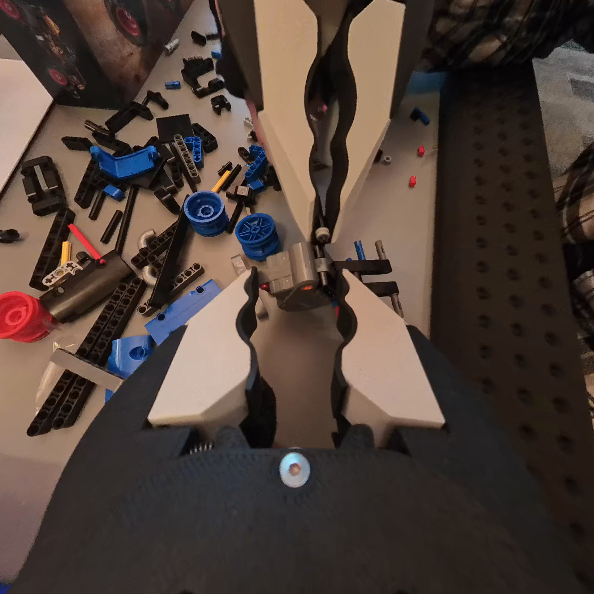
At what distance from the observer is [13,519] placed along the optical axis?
5.47 inches

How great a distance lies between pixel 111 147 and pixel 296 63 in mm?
214

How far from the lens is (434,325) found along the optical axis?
0.18 m

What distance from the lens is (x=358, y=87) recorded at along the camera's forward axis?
11.2 cm

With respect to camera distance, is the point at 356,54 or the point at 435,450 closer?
the point at 435,450

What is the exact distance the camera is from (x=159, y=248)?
194mm

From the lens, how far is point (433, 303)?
7.60 inches

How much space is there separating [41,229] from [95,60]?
5.96 inches

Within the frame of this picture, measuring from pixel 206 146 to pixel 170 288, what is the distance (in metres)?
0.14

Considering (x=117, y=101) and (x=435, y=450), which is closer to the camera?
(x=435, y=450)

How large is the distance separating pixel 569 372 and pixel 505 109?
25.6cm

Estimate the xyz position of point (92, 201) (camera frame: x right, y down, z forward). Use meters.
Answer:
(-0.174, -0.081, 0.213)

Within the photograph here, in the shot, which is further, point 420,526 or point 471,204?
point 471,204

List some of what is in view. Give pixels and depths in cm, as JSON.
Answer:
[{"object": "grey-and-black lego assembly", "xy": [297, 273], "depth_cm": 12.4}, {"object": "bench", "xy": [408, 154], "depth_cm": 25.1}]

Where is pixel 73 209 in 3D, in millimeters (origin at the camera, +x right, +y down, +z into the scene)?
(-187, -73, 209)

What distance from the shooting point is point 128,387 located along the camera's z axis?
0.228ft

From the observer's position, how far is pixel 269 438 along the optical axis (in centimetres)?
15.8

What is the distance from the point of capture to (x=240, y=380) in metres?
0.07
